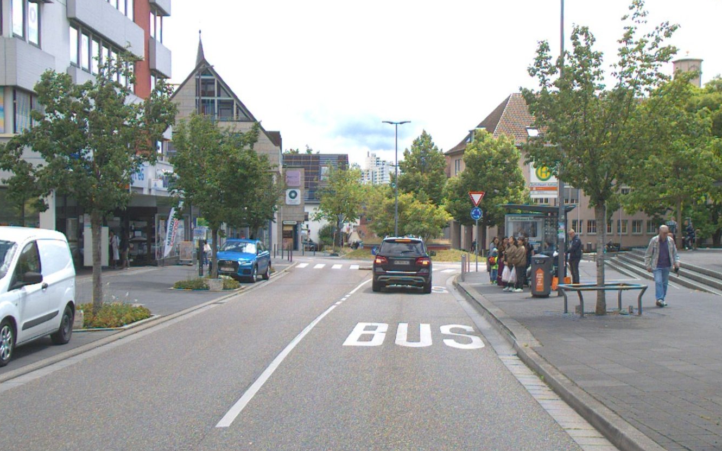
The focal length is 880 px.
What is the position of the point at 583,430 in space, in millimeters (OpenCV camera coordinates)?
(1888, 1660, 7351)

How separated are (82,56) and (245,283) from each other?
42.9 feet

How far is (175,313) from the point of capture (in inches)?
808

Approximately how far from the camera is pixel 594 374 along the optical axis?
970cm

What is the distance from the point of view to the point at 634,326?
14.8 metres

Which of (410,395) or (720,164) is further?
(720,164)

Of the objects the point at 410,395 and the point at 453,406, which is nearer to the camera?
the point at 453,406

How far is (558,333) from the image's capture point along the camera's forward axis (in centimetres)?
1405

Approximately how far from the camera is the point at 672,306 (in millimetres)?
18540

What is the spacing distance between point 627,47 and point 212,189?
14964 millimetres

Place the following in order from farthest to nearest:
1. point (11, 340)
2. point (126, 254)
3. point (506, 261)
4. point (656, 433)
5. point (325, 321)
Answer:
point (126, 254), point (506, 261), point (325, 321), point (11, 340), point (656, 433)

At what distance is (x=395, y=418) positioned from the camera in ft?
25.6

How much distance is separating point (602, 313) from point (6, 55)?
78.3 ft

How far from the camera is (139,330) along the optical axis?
16.2 meters

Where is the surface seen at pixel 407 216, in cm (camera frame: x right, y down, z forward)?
(353, -63, 6650)

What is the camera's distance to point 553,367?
1052 cm

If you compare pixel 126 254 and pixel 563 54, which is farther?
pixel 126 254

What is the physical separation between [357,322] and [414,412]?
9.80m

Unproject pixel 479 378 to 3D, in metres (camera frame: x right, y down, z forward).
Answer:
(1.39, 1.70, 10.23)

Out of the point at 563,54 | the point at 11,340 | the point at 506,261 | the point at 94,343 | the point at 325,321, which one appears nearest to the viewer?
the point at 11,340

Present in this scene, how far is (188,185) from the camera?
95.0ft

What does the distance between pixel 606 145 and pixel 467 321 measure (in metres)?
4.49

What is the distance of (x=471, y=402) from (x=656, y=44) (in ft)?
32.0
